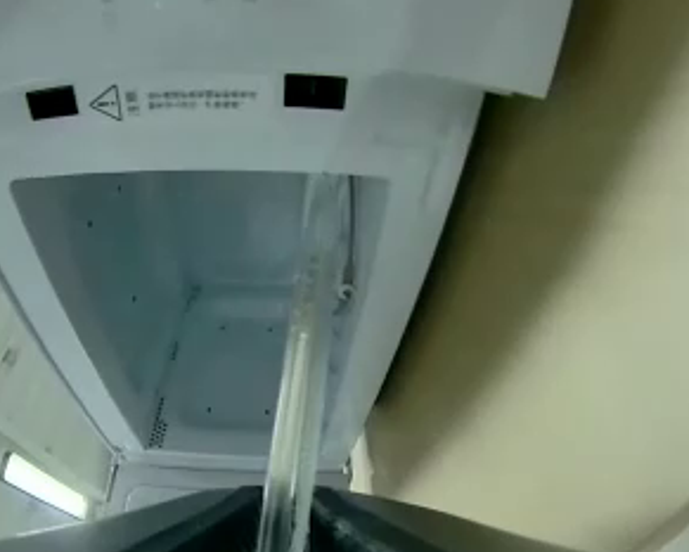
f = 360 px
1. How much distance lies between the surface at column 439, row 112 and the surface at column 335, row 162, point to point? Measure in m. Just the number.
0.040
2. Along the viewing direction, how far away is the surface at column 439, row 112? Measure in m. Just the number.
0.119
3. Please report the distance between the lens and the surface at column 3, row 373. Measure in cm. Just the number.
185.5
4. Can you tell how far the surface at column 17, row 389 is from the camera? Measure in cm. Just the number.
199.5
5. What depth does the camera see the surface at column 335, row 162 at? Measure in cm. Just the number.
13.0
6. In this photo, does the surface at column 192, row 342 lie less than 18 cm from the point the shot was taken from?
no
